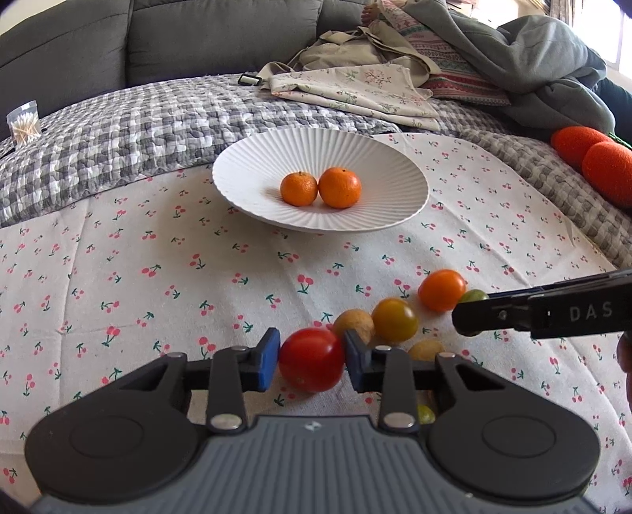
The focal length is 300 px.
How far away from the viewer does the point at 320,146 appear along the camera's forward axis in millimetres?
342

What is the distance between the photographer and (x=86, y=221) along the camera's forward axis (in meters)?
0.26

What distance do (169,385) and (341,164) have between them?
0.31m

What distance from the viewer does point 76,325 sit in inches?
6.72

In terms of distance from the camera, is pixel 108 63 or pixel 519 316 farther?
pixel 108 63

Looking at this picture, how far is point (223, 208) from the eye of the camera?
279 millimetres

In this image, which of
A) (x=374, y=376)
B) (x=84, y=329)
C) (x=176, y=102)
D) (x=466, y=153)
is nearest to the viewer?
(x=374, y=376)

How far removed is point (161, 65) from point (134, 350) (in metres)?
0.79

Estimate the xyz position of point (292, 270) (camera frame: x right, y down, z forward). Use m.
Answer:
(-0.015, 0.004, 0.229)

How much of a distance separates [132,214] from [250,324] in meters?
0.19

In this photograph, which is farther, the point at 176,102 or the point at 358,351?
the point at 176,102

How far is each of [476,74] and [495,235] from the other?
0.52m

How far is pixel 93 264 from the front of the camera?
0.21 m

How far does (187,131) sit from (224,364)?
1.128ft

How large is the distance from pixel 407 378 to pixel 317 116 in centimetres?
40.6

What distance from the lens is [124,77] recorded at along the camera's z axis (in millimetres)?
581

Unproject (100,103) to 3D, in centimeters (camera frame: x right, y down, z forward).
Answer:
(-48.7, -37.3, 46.9)

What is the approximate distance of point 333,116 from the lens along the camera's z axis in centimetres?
40.7

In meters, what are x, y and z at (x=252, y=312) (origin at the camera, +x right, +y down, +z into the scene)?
(-0.041, 0.032, 0.197)

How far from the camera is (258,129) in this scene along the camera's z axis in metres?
0.36

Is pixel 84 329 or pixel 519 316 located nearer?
pixel 519 316

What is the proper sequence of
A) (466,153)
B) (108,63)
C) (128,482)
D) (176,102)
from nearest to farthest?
(128,482)
(176,102)
(466,153)
(108,63)

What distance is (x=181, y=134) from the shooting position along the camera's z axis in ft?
1.06
